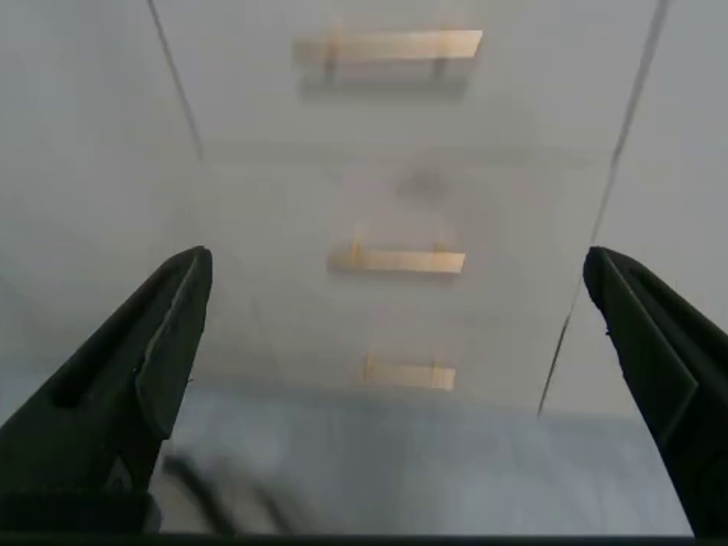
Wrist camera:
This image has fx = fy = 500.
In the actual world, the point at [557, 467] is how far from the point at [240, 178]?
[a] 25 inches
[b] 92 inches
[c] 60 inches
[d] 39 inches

a

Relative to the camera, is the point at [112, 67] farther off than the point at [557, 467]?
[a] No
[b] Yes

a

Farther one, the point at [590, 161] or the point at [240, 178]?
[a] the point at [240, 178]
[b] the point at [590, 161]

a

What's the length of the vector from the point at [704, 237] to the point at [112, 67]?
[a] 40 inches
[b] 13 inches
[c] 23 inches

c

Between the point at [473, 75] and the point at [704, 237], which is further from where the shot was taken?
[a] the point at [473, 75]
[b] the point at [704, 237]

b

